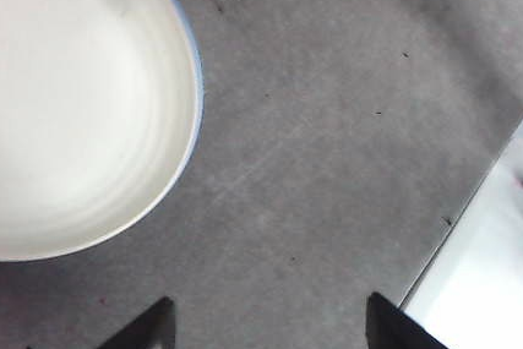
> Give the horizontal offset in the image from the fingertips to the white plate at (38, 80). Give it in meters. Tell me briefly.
0.124 metres left, more or less.
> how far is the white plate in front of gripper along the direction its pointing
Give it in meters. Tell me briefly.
About 0.187 metres along the axis.
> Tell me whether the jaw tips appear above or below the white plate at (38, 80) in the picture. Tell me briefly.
The jaw tips appear below the white plate at (38, 80) in the picture.
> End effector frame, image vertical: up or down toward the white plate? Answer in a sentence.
That's a move up.
